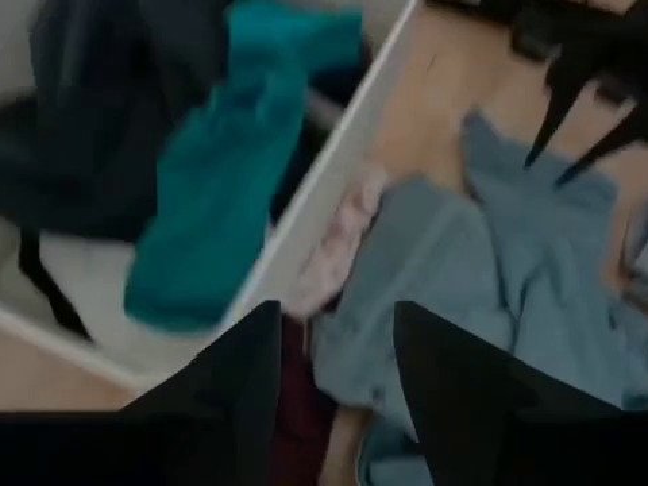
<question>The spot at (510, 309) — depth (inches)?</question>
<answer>Estimated at 13.9 in.</answer>
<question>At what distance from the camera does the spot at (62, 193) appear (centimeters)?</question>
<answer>About 23.6 cm from the camera.</answer>
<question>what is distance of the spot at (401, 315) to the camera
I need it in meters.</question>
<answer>Looks like 0.105 m.</answer>
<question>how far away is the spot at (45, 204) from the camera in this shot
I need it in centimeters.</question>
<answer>Roughly 23.8 cm.</answer>
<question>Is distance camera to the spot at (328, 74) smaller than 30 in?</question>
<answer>yes</answer>
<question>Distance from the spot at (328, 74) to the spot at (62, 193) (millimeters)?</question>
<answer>About 179 mm apart.</answer>
